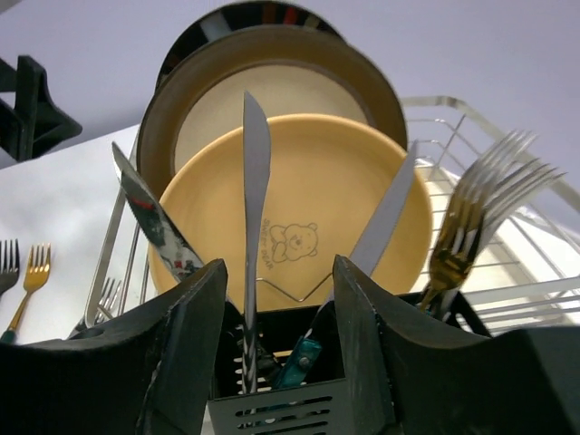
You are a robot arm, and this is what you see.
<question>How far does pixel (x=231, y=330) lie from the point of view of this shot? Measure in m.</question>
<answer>About 0.197 metres.</answer>
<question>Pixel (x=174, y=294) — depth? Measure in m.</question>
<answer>About 0.104 metres.</answer>
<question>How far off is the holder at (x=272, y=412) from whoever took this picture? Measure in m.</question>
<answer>About 0.179 metres.</answer>
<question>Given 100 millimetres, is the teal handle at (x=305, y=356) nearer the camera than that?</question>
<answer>No.</answer>
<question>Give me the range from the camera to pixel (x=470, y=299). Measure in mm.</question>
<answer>About 234 millimetres.</answer>
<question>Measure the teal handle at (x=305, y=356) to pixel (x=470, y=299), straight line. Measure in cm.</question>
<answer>About 11.8 centimetres.</answer>
